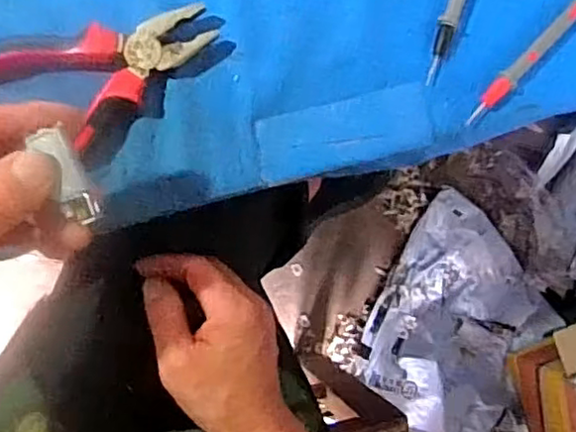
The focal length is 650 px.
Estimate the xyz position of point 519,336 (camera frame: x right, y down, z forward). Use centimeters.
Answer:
(40.0, 20.9, 109.1)

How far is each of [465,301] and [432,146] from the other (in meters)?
0.703

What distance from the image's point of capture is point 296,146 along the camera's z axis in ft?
1.392

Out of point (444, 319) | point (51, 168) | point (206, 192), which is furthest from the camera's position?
point (444, 319)

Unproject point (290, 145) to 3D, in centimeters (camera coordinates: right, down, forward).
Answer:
(0.2, -4.3, 42.4)

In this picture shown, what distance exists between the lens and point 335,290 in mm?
1061

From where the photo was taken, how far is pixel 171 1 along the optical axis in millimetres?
419

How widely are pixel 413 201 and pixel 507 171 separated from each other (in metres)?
0.155

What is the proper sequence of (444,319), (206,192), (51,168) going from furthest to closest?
(444,319), (206,192), (51,168)

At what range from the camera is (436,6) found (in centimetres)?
43.9

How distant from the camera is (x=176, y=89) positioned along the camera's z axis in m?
0.416

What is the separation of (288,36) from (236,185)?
0.099 metres

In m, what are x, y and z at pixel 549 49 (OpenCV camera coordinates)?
(0.174, -0.108, 0.445)

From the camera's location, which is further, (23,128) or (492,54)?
(492,54)

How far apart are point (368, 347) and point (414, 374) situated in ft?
0.281

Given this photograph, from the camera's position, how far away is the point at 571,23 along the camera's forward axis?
446mm

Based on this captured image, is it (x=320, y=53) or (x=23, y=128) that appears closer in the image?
(x=23, y=128)

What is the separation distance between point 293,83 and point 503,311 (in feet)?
2.638

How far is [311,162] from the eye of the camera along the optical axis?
427mm

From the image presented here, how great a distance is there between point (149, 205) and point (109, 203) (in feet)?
0.079

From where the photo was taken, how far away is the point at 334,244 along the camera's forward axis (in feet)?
3.471

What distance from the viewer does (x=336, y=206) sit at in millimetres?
948
